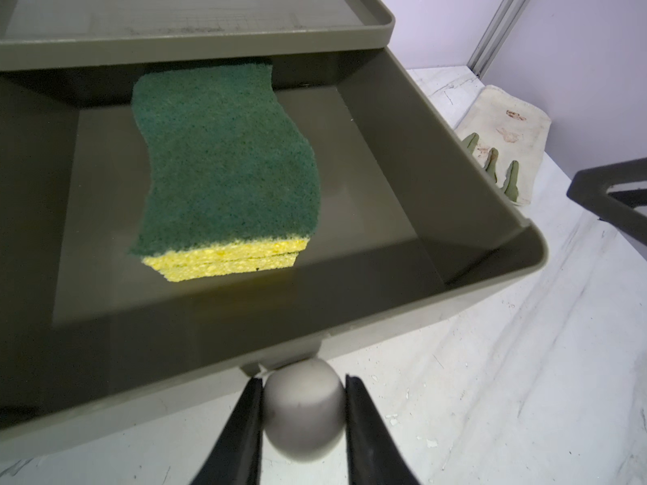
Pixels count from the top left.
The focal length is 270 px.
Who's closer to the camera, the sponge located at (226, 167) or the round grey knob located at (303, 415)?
the round grey knob
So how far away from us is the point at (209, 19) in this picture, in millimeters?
138 mm
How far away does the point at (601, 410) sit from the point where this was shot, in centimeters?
29.7 cm
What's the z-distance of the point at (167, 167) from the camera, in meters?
0.102 m
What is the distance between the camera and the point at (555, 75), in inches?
20.3 in
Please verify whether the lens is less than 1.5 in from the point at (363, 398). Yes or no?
no
